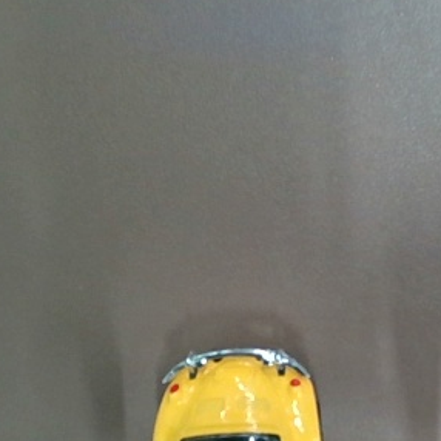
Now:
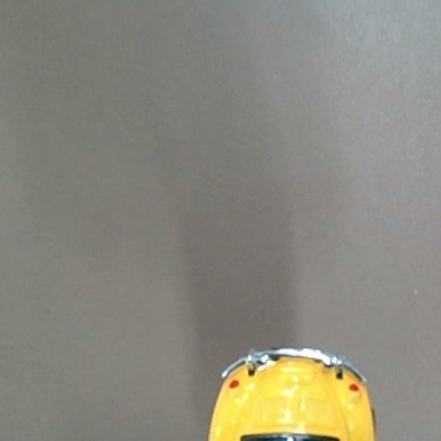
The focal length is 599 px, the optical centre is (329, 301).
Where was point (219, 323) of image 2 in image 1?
[213, 252]
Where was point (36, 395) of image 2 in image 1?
out of view
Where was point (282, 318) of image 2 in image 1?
[317, 257]
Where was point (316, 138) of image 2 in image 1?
out of view
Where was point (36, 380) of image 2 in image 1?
out of view
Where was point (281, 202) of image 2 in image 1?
[337, 65]
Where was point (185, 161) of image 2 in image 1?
out of view
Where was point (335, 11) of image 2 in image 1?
out of view
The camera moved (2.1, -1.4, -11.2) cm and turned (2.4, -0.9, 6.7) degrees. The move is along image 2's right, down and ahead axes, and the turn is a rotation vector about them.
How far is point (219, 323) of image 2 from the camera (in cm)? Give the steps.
In image 1: (213, 252)
Lens distortion: small
With the camera's turn undone = (213, 252) rotated by (-2.4, 0.9, -6.7) degrees = (220, 290)
Parallax in y = 290 - 323 = -33 px
Pixels from centre = 290 - 301 = -11 px
Depth = (focal length * move down - pixels from centre * move ahead) / parallax = (599 * (-1.4) - (-11) * (-11.2)) / (-33) = (-838.6 - 123.2) / (-33) = -961.8 / (-33) = 29.1 cm
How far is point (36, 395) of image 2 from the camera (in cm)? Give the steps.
In image 1: out of view, so can't triangulate
Depth by eye: about 29.3 cm
